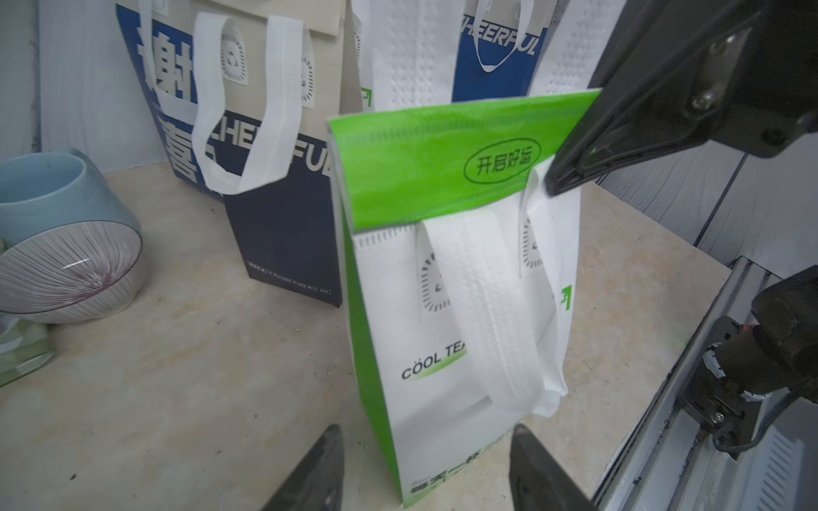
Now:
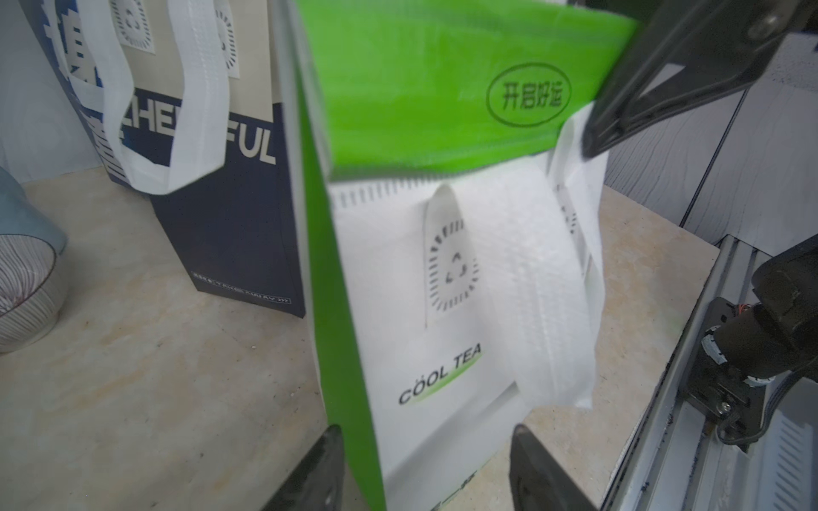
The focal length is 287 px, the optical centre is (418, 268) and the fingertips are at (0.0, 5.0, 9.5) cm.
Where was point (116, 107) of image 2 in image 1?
[206, 123]
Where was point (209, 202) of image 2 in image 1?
[272, 204]
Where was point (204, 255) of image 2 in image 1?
[260, 247]
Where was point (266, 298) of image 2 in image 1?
[310, 288]
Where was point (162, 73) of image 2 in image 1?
[249, 100]
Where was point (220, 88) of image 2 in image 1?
[293, 116]
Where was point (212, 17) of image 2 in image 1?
[298, 62]
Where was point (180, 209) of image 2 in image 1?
[246, 207]
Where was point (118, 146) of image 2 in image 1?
[202, 154]
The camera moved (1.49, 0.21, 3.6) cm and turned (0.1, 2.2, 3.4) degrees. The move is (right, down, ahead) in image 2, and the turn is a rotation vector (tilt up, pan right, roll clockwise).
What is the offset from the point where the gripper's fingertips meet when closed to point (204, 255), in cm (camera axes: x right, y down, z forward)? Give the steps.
In image 1: (260, 247)
Lens distortion: small
With the camera's turn undone = (260, 247) rotated by (-0.1, -2.2, -3.4) degrees = (244, 257)
Disparity in x = 244 - 204 = 40 px
Pixels from centre = 244 - 418 = -174 px
Depth = (focal length * move right - pixels from centre * move ahead) / disparity = (287 * 1.49 - (-174) * 3.6) / 40 = (427.63 - (-626.4)) / 40 = 1054.03 / 40 = 26.4 cm
Right of the camera ≈ -19.9 cm
Down from the camera ≈ -1.2 cm
From the fingertips = (right, down, depth) - fingertips = (-19.9, -1.2, 26.4) - (0.0, 5.0, 9.5) = (-19.9, -6.2, 16.9) cm
Between the fingers? no
